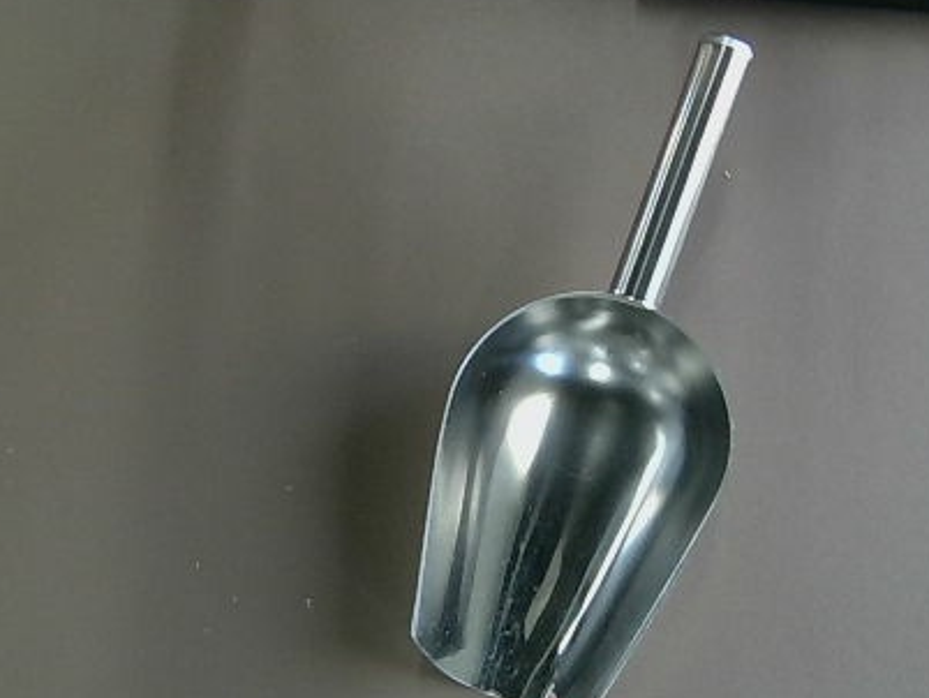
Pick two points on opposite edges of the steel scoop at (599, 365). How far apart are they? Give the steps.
True span ≈ 8.1 cm
Opposite edges: (483, 340), (721, 391)
Span in the image = √((721 - 483)² + (391 - 340)²) = 243 px
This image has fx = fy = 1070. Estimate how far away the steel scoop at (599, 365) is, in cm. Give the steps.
Distance = focal length · true span / span in the image = 1070 · 8.1 / 243 = 35.7 cm
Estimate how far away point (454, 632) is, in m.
0.37
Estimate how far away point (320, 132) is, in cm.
41.2
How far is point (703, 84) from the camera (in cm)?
35.4
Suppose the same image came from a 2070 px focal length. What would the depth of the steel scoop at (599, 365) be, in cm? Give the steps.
Distance = focal length · true span / span in the image = 2070 · 8.1 / 243 = 69.0 cm
